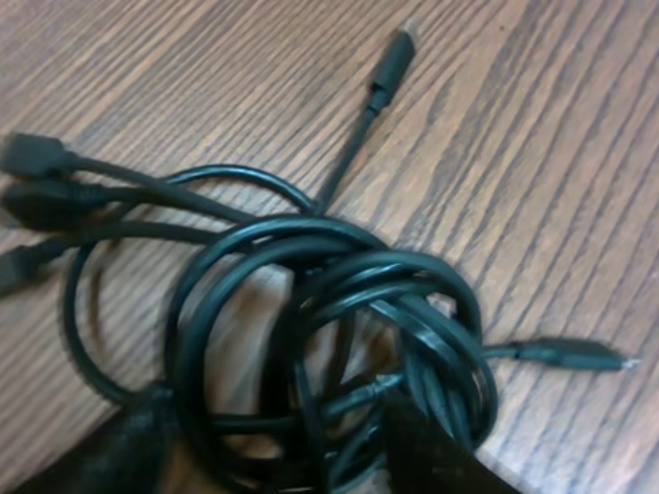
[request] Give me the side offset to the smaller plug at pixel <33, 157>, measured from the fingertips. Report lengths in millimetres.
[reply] 81 mm left
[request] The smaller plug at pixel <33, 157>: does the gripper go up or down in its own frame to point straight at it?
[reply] up
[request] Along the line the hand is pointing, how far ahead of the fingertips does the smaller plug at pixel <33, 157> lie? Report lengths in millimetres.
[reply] 75 mm
